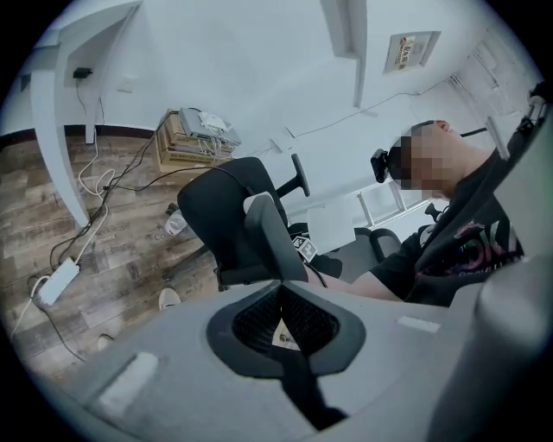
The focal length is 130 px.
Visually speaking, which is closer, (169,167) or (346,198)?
(169,167)

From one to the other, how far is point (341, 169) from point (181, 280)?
1.64 m

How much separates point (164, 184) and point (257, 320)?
0.96m

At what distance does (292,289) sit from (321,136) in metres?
1.55

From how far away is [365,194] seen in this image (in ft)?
4.01

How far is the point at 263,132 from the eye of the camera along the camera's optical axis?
3.554ft

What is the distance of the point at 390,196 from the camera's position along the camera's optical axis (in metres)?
1.12

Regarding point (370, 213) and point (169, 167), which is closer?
point (169, 167)

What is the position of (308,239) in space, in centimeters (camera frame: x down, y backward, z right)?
(7.7, -46.3, 10.6)

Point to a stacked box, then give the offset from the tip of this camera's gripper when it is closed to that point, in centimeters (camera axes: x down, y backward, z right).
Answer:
(194, 142), offset (-48.3, -49.9, -48.4)

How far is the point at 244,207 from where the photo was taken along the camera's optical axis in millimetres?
447

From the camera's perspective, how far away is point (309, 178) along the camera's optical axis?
143.4 centimetres

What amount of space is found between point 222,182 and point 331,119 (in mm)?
1383

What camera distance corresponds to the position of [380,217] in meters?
1.21

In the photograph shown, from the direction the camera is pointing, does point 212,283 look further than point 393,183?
No

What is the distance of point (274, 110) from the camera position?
89.7cm

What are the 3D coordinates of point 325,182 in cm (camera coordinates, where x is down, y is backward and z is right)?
(-39.9, -138.4, 51.8)

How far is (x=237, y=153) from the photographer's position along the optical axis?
1213 mm
